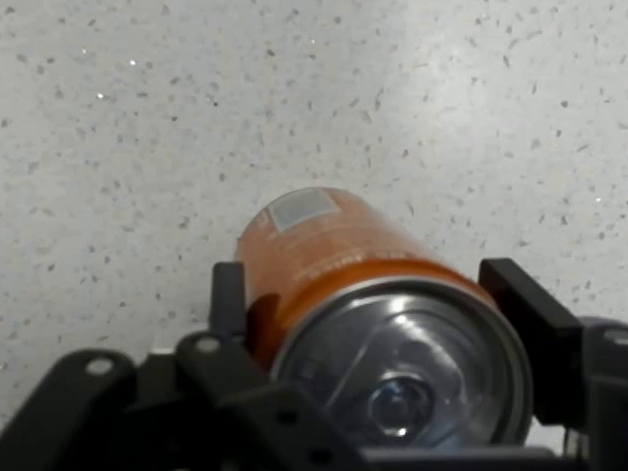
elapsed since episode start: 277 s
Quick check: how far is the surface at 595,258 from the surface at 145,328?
6.3 inches
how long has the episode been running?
277 s
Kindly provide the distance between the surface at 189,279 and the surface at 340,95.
3.1 inches
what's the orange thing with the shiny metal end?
A drink can
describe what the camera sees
An orange drink can with a silver end sits between black gripper fingers, above a pale speckled surface.
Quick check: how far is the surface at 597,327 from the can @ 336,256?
2.1 inches
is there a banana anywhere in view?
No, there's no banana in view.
